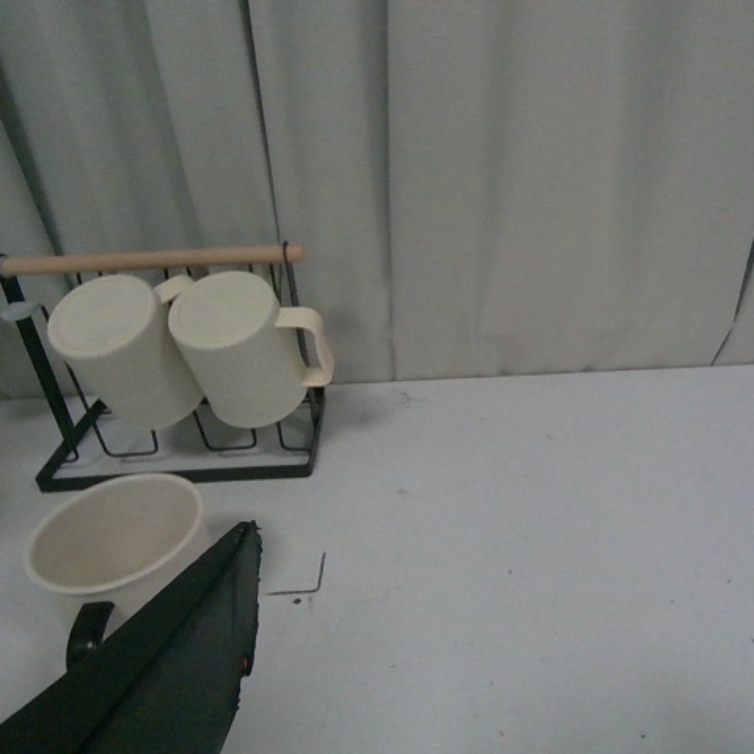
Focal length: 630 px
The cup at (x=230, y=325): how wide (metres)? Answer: 0.093m
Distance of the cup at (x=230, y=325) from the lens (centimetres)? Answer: Close to 42.2cm.
